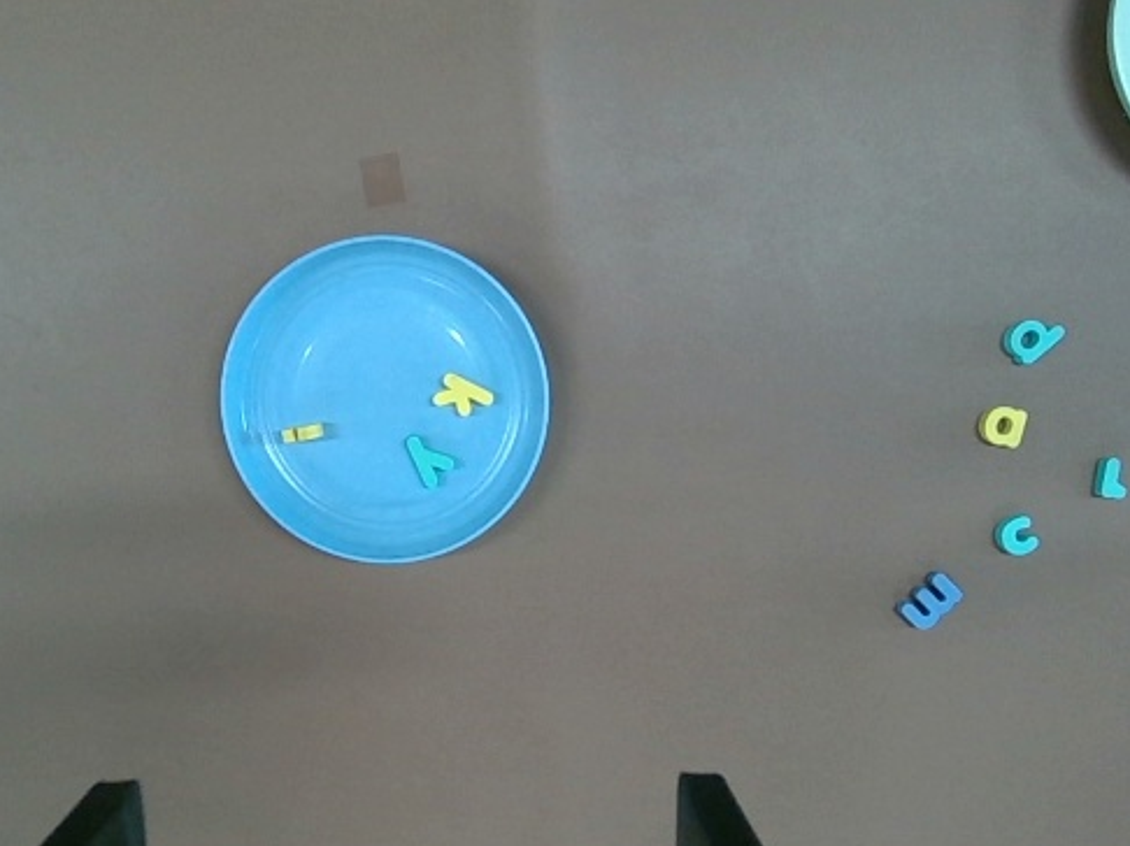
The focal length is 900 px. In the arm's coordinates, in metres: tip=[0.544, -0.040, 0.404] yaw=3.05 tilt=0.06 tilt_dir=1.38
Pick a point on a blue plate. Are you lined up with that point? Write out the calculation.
Blue plate: pixel (384, 461)
Spot straight below the gripper: (460, 458)
Offset right in the image ~ -0.047 m
Offset up in the image ~ -0.001 m
Image right, in the arm's axes = (cos(yaw), sin(yaw)) = (cos(3.05), sin(3.05)) = (-0.996, 0.091)
Image up, in the arm's axes = (-sin(yaw), cos(yaw)) = (-0.091, -0.996)
Move = offset right * image right + offset up * image up = -0.047 * (-0.996, 0.091) + (-0.001) * (-0.091, -0.996) = (0.047, -0.003) m
Target = tip + move = (0.544, -0.040) + (0.047, -0.003) = (0.591, -0.043) m
Length of the move = sqrt(0.047**2 + (-0.003)**2) = 0.047 m
Lined up (within 0.02 m)? 0.047 >= 0.02, so no
